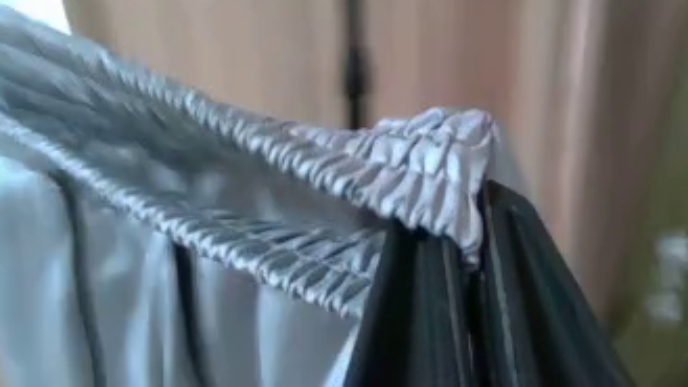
Measured from the camera, the closer of pixel 235,74 and pixel 425,30 is pixel 425,30.
Measured from the camera, the closer of pixel 408,101 and pixel 523,103 is pixel 523,103.
Pixel 201,5 has a depth from the camera of 100.4 centimetres.
Pixel 308,86 lies at roughly 95.3 centimetres from the camera.
Pixel 523,103 lies at a distance from pixel 235,74 of about 47.1 centimetres.
The actual distance between pixel 425,30 and pixel 408,101 is close to 11.6 centimetres.
Going straight from pixel 308,86 to pixel 201,5 covers 20.0 centimetres.
